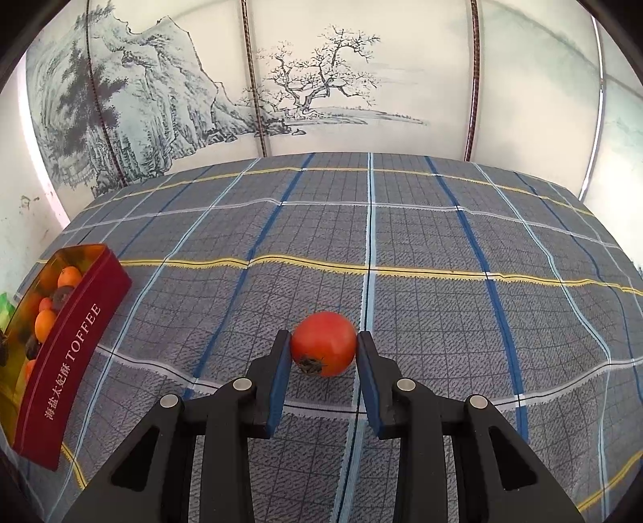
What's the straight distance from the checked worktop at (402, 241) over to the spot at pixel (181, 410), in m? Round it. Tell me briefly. Best guess: 0.21 metres.
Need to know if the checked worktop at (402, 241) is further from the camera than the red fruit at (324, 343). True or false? True
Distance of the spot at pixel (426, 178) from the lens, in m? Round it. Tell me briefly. It's roughly 0.32 metres from the lens.
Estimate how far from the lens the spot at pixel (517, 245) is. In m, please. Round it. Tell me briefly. The depth is 0.20 metres.
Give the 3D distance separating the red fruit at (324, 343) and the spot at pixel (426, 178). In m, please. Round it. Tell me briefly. I'd say 0.31 metres.
